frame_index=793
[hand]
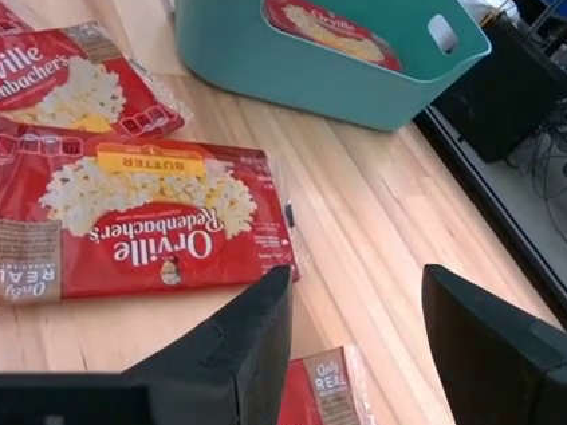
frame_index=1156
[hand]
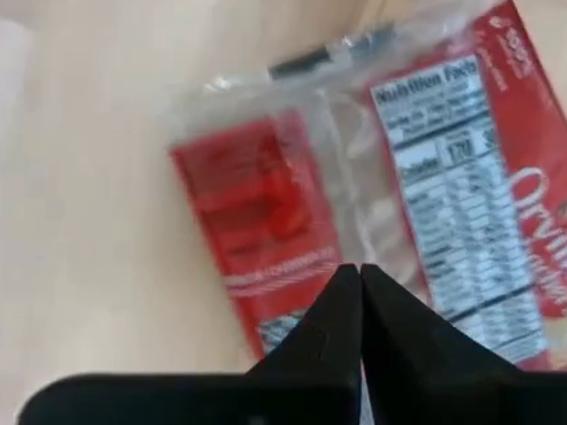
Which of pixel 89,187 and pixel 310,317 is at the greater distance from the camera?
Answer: pixel 89,187
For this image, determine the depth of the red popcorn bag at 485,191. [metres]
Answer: 0.141
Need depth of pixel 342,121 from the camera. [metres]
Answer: 0.132
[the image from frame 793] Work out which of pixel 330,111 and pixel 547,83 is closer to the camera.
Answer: pixel 330,111
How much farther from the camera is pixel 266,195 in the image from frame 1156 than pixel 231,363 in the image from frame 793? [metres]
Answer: 0.073
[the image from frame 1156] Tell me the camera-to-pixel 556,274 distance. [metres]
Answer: 0.154
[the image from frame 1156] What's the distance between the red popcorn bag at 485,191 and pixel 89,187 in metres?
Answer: 0.129
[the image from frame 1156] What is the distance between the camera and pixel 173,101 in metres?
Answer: 0.145
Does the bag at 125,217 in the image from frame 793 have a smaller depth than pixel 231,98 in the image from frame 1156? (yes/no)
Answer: no
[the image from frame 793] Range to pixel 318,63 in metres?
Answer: 0.346
